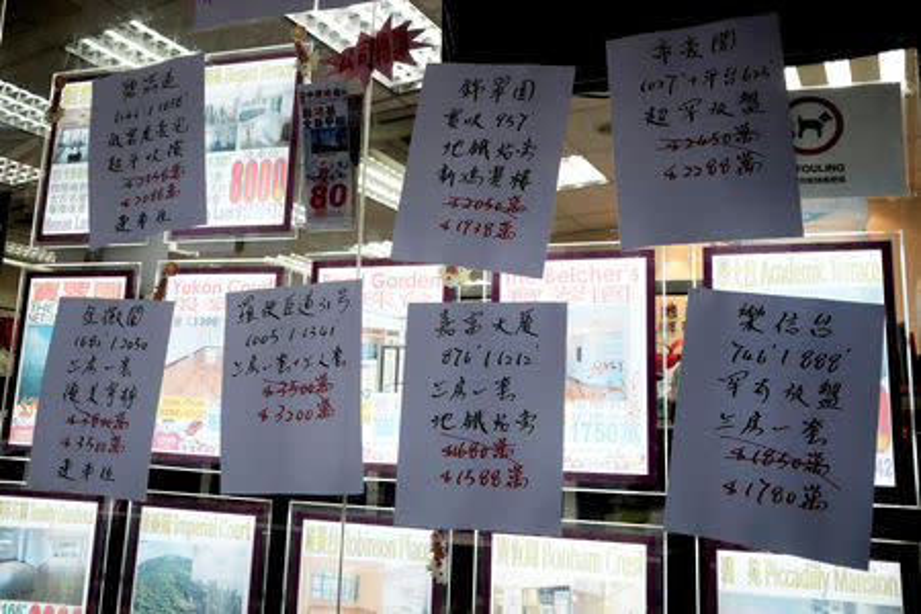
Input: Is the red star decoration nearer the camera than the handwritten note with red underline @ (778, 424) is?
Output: No
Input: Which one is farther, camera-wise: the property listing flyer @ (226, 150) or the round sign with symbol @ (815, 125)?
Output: property listing flyer
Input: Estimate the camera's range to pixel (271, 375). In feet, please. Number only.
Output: 4.6
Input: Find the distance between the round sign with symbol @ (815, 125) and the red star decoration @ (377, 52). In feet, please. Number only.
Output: 1.9
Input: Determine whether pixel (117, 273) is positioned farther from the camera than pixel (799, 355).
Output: Yes
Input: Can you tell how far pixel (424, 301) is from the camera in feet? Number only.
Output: 4.5
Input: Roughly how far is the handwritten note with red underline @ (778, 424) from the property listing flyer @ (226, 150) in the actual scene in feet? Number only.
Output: 2.7
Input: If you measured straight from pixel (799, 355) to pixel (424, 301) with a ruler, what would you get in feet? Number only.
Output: 1.5
